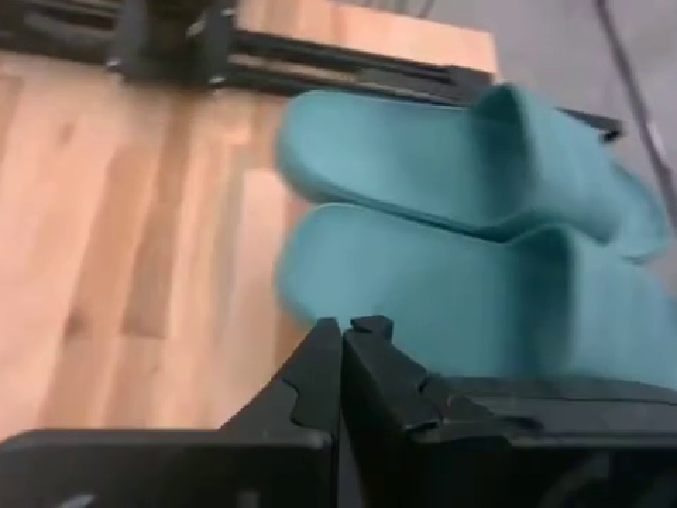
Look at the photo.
Of the spot at pixel (416, 236) and the spot at pixel (107, 58), which lies nearer to the camera? -> The spot at pixel (416, 236)
the spot at pixel (172, 265) vs the spot at pixel (556, 27), which is further away -> The spot at pixel (556, 27)
What is the direct line distance between the spot at pixel (240, 61) and the spot at pixel (556, 27) in inches? -> Around 88.4 inches
The spot at pixel (150, 254) is how far from the camera in inches? -> Around 15.8 inches
